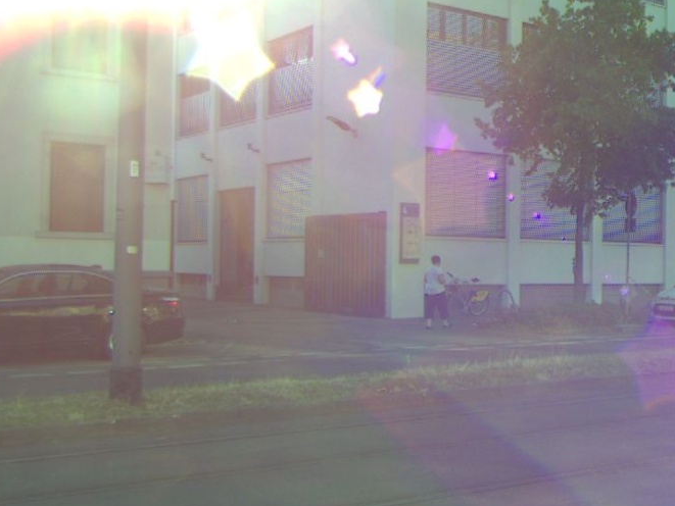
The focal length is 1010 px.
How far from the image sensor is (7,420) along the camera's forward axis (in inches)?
363

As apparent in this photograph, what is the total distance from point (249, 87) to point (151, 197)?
1119 centimetres

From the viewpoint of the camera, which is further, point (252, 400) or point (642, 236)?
point (642, 236)

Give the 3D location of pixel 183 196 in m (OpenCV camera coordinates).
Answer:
(-5.29, -1.97, 38.86)

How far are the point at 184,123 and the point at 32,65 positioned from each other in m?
16.5

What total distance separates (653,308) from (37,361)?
1511 cm

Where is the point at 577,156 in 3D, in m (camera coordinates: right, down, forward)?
(5.60, -2.18, 23.10)

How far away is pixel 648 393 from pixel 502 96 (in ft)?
46.4

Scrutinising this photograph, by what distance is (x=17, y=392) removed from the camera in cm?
1120

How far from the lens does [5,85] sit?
22141 mm

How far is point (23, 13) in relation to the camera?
2231cm

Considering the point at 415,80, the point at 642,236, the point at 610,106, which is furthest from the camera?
the point at 642,236

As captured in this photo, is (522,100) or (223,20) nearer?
(522,100)

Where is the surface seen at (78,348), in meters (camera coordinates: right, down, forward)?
(-4.06, 1.50, 18.01)

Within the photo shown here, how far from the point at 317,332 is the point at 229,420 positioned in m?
10.8

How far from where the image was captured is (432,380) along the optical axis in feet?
37.4

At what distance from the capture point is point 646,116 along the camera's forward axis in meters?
21.6

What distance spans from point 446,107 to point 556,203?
182 inches

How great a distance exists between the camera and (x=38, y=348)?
706 inches

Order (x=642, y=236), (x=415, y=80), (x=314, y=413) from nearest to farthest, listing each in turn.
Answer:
1. (x=314, y=413)
2. (x=415, y=80)
3. (x=642, y=236)

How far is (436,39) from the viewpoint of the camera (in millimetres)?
27142

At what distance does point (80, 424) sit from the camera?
9.46 m

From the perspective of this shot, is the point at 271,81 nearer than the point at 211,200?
Yes
